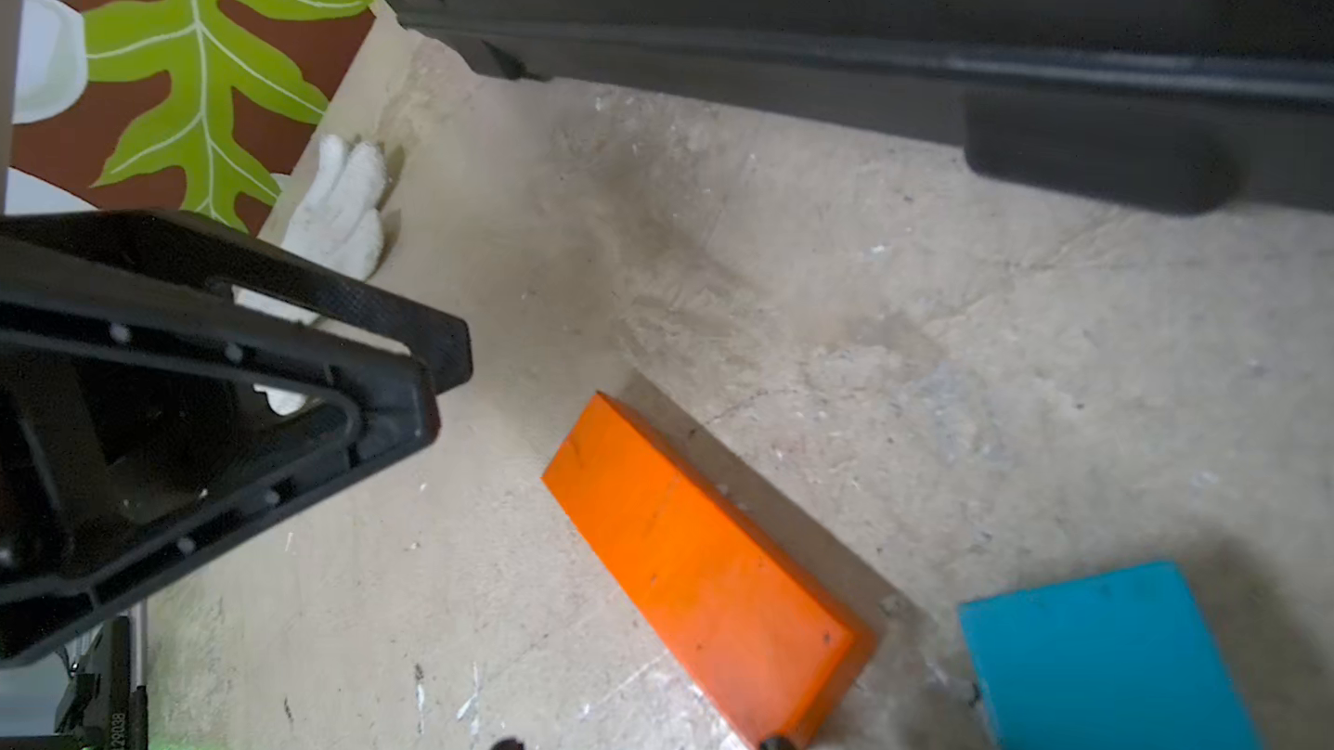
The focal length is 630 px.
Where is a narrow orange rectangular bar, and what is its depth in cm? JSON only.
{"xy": [772, 647], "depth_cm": 11.7}
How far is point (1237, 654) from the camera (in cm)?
9.1
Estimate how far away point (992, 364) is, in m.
0.122
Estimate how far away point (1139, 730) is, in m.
0.084
